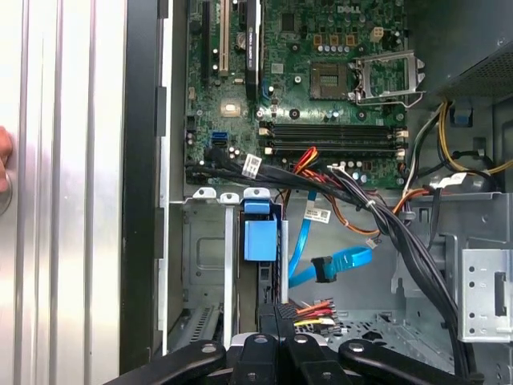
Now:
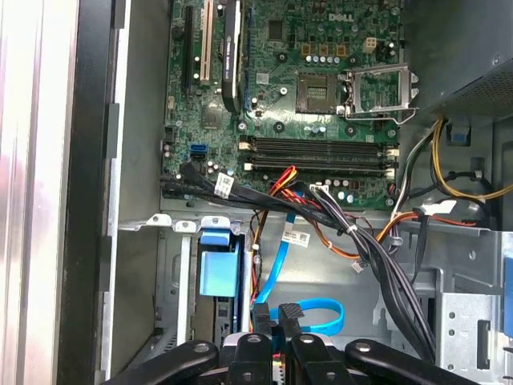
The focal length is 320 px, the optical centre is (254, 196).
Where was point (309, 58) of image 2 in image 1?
[320, 48]
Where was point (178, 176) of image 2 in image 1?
[201, 162]
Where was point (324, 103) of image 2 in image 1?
[336, 90]
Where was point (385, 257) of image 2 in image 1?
[403, 228]
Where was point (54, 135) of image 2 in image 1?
[78, 128]
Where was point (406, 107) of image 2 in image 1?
[414, 91]
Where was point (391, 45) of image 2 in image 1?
[397, 34]
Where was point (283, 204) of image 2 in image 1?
[306, 183]
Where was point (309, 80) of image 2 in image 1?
[321, 69]
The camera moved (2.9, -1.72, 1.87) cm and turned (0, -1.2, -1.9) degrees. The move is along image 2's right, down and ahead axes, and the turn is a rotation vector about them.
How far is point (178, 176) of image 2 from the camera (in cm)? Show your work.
Same point in image 1: (201, 162)
Lens distortion: small
Without the rotation = (201, 162) rotated by (0, 1.2, 1.9) degrees = (209, 160)
Disparity in x = 209 - 178 = 31 px
Pixels from centre = 209 - 254 = -45 px
Depth = (focal length * move right - pixels from centre * move ahead) / disparity = (320 * 2.9 - (-45) * 1.87) / 31 = (928 - (-84.15)) / 31 = 1012.15 / 31 = 32.6 cm
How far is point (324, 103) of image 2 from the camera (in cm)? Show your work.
Same point in image 1: (336, 90)
Lens distortion: small
Without the rotation = (336, 90) rotated by (0, 1.2, 1.9) degrees = (347, 92)
Disparity in x = 347 - 324 = 23 px
Pixels from centre = 347 - 254 = 93 px
Depth = (focal length * move right - pixels from centre * move ahead) / disparity = (320 * 2.9 - 93 * 1.87) / 23 = (928 - 173.91) / 23 = 754.09 / 23 = 32.8 cm
